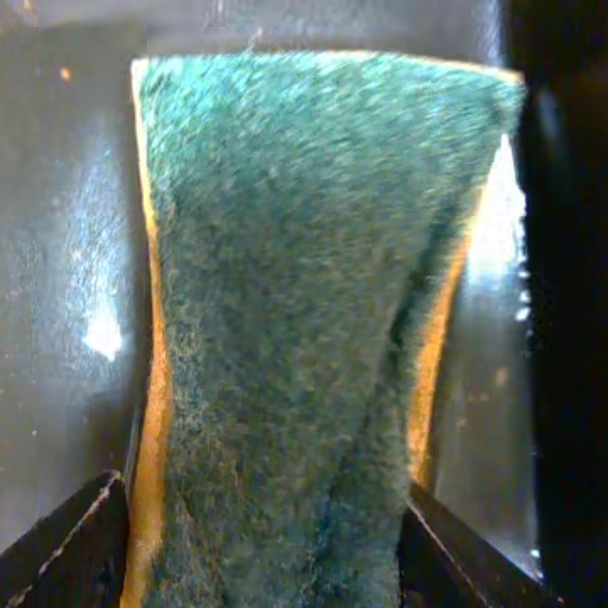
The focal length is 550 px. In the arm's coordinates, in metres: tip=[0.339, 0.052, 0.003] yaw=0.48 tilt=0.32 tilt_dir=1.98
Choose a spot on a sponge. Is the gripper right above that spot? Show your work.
Sponge: at (316, 152)
Where the gripper would land: (249, 502)
Offset right in the picture ≈ 0.010 m
Offset up in the picture ≈ 0.059 m
Picture right, in the arm's axes = (cos(yaw), sin(yaw)) = (cos(0.48), sin(0.48)) = (0.887, 0.462)
Picture up, in the arm's axes = (-sin(yaw), cos(yaw)) = (-0.462, 0.887)
Move = offset right · picture right + offset up · picture up = 0.010 · (0.887, 0.462) + 0.059 · (-0.462, 0.887) = (-0.018, 0.057) m
New position = tip + move = (0.339, 0.052) + (-0.018, 0.057) = (0.321, 0.109) m
Length of the move = √((-0.018)² + 0.057²) = 0.060 m
Lined up (within 0.02 m)? 0.060 ≥ 0.02, so no
